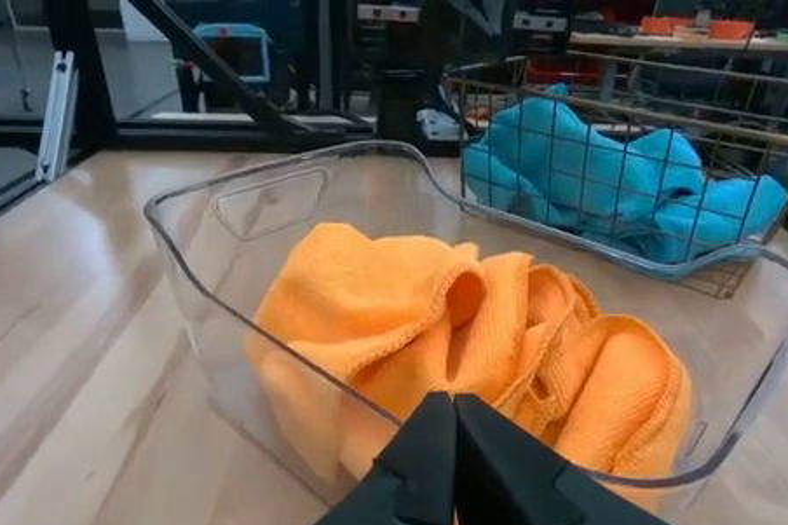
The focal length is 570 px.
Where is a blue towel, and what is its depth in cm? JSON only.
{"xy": [614, 190], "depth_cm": 43.5}
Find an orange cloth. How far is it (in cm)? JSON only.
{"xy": [417, 320], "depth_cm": 21.4}
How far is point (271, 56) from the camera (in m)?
2.44
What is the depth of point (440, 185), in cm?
57.6
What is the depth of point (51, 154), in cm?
58.7
